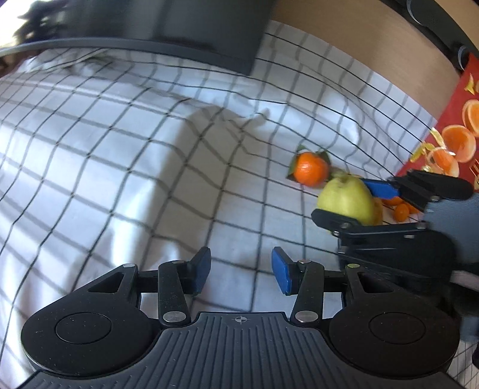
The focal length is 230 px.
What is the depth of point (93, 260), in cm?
13.8
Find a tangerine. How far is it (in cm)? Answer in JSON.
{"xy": [310, 169], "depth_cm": 25.6}
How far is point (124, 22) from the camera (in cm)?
20.0
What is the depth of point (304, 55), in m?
0.32
